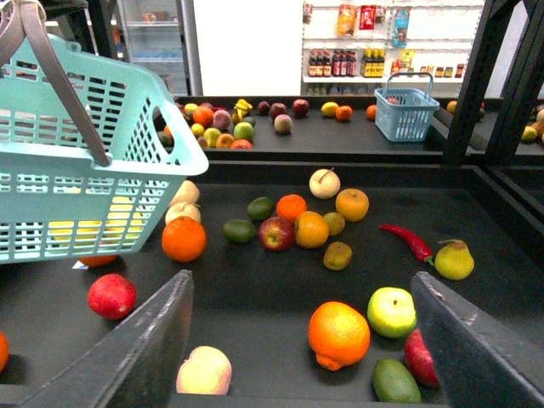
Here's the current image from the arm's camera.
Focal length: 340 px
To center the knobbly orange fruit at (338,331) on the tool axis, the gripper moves 9.1 centimeters right and 34.3 centimeters down.
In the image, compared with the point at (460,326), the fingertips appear higher.
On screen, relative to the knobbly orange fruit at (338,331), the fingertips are higher.
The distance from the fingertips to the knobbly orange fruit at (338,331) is 44.5 centimeters.
